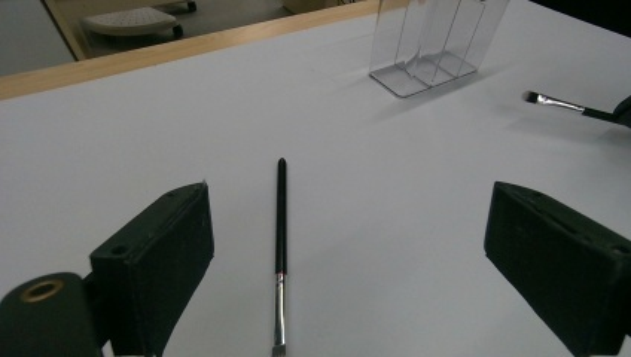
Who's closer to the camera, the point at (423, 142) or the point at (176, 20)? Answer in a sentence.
Of the point at (423, 142) and the point at (176, 20), the camera is closer to the point at (423, 142).

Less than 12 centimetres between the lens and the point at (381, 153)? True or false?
False

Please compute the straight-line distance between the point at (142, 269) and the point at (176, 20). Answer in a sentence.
The direct distance between the point at (142, 269) and the point at (176, 20) works out to 192.2 centimetres.

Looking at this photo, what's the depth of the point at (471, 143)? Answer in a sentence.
The point at (471, 143) has a depth from the camera of 28.9 centimetres.

